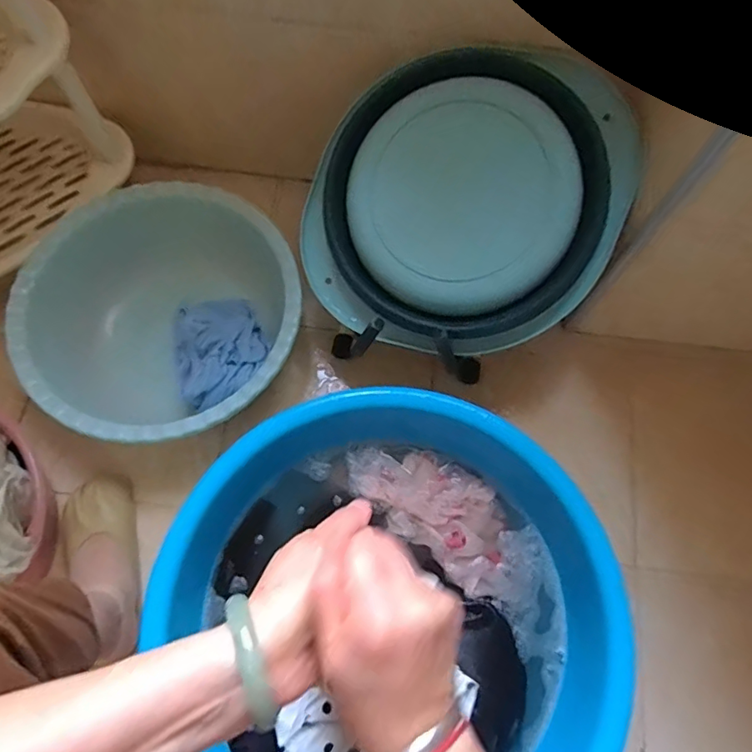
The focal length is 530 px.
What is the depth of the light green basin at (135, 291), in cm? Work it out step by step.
Edges: (5, 311), (301, 311)
Physical span ~ 42.6 cm
Apparent span = 301 - 5 = 296 px
Depth = focal length * physical span / apparent span = 530 * 42.6 / 296 = 76.3 cm
